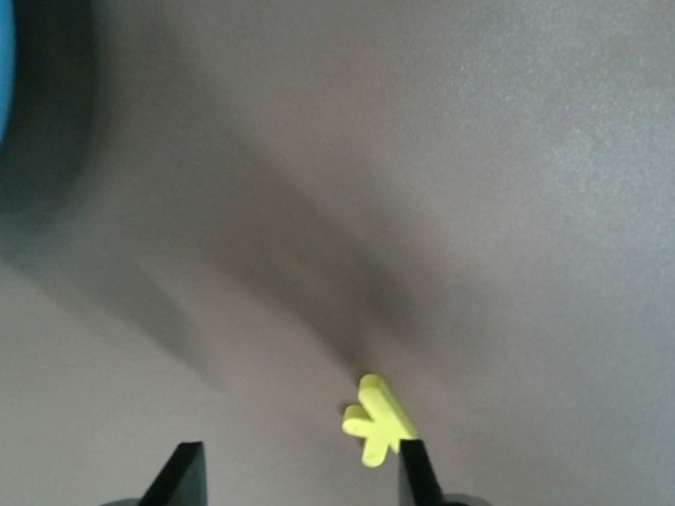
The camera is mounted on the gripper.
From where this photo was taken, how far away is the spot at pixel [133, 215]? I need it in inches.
7.0
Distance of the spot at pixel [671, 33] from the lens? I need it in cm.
13.7
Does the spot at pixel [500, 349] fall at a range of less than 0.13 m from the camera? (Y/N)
N
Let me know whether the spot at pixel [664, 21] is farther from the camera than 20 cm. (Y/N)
N
